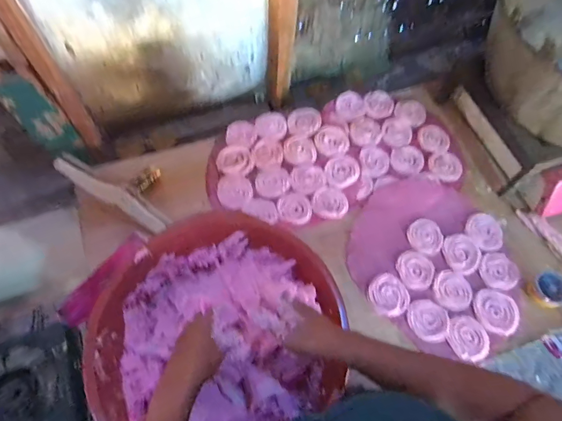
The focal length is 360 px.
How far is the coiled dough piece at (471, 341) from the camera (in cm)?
65.9
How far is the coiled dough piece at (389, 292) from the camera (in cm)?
69.0
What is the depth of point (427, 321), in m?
0.662
